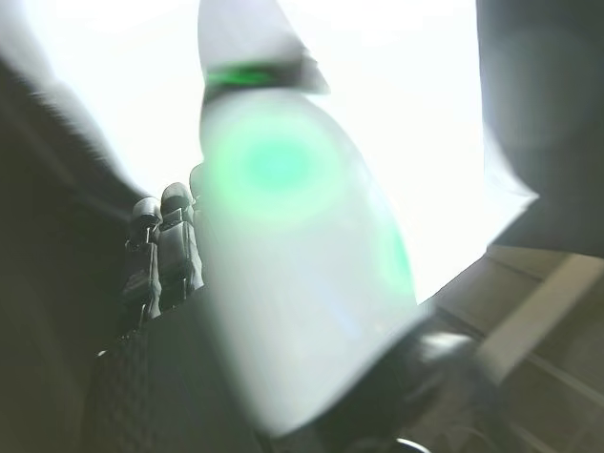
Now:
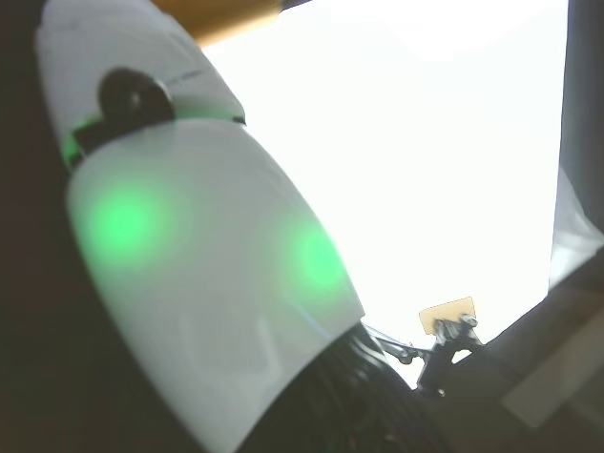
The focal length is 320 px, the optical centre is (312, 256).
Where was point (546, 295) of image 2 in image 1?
[486, 250]
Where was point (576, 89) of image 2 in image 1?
[490, 44]
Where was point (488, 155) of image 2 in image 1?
[403, 111]
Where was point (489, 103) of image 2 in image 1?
[398, 57]
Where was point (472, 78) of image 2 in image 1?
[377, 31]
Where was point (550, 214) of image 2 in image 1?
[478, 171]
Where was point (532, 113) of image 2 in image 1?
[447, 68]
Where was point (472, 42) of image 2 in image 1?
out of view
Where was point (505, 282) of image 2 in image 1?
[437, 239]
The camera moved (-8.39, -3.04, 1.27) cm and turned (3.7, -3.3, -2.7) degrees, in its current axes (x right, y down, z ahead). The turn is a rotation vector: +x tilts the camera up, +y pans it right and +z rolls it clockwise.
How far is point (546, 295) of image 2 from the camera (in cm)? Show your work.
Same point in image 1: (486, 250)
Lens distortion: too large to triangulate
Depth ~ 67.8 cm
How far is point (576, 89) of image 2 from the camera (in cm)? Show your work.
Same point in image 1: (490, 44)
Lens distortion: too large to triangulate
Depth ~ 47.0 cm
